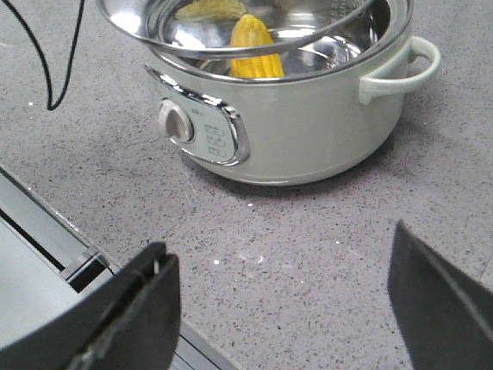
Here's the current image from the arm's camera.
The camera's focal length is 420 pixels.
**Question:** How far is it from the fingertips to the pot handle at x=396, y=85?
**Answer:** About 224 mm from the pot handle at x=396, y=85.

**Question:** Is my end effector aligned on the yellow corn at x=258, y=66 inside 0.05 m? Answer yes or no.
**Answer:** Yes.

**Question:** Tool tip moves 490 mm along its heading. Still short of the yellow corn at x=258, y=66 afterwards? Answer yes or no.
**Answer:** No.

